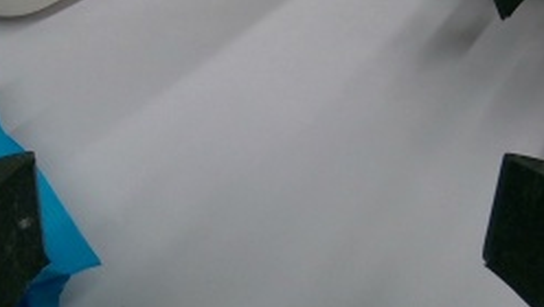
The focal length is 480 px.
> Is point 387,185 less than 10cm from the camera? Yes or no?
no
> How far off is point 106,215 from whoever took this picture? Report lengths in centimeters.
around 18.1cm
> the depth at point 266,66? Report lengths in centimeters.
around 23.9cm
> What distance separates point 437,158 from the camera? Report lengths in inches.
around 8.5in
